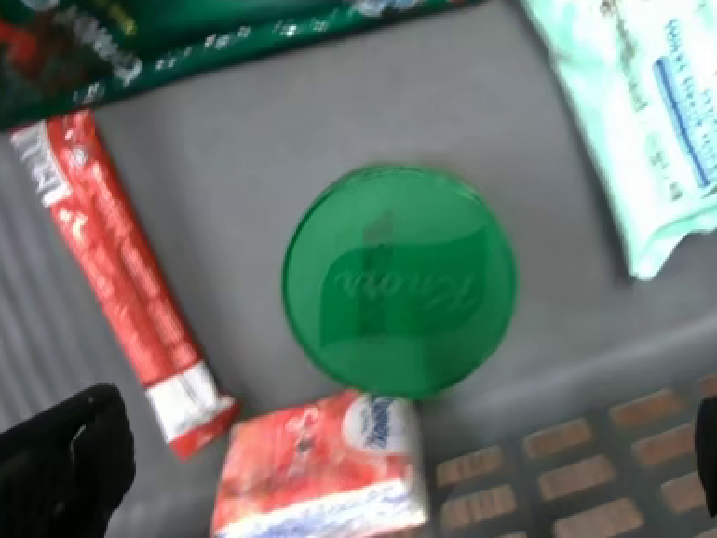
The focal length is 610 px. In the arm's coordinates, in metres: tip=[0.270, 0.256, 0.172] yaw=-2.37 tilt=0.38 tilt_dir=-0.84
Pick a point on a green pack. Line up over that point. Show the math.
Green pack: at (639, 6)
Spot straight below the gripper: (416, 304)
Offset right in the picture: about 0.079 m
Offset up in the picture: about 0.095 m
Picture right, in the arm's axes = (cos(yaw), sin(yaw)) = (cos(-2.37), sin(-2.37)) = (-0.717, -0.697)
Picture up, in the arm's axes = (-sin(yaw), cos(yaw)) = (0.697, -0.717)
Move = offset right * picture right + offset up * picture up = 0.079 * (-0.717, -0.697) + 0.095 * (0.697, -0.717) = (0.010, -0.123) m
Goal = tip + move = (0.270, 0.256) + (0.010, -0.123) = (0.280, 0.133) m
Length of the move = sqrt(0.010^2 + (-0.123)^2) = 0.123 m
Lined up before the move (within 0.02 m)? 0.123 >= 0.02, so no
